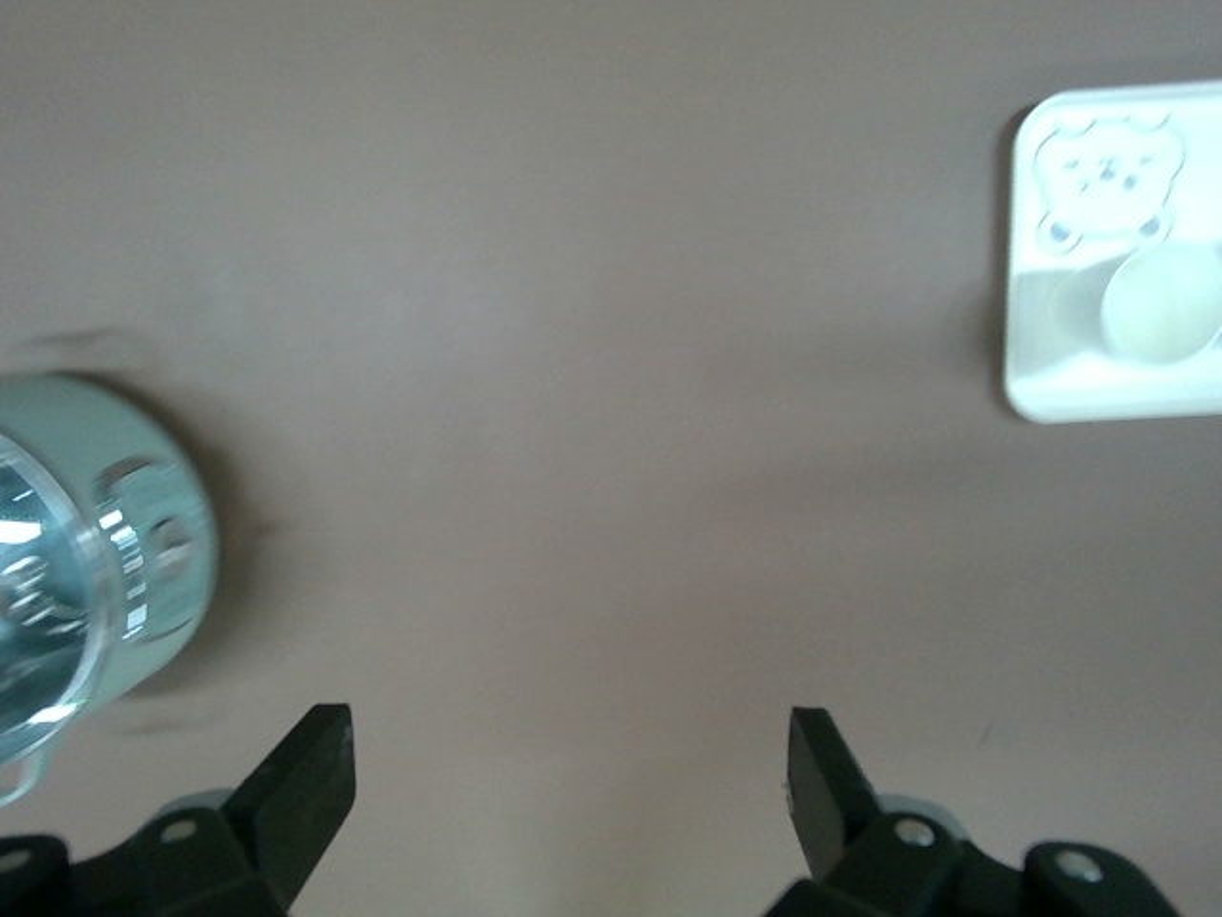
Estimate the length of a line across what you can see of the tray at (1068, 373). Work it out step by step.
Real span ≈ 22.6 cm
Opposite edges: (1112, 88), (1112, 419)
Apparent span = 419 - 88 = 331 px
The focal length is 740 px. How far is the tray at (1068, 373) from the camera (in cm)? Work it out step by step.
Depth = focal length × real span / apparent span = 740 × 22.6 / 331 = 50.5 cm
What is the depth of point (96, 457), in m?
0.472
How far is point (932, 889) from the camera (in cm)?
9.3
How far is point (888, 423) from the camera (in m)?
0.546
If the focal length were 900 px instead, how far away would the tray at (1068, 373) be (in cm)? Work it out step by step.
Depth = focal length × real span / apparent span = 900 × 22.6 / 331 = 61.5 cm
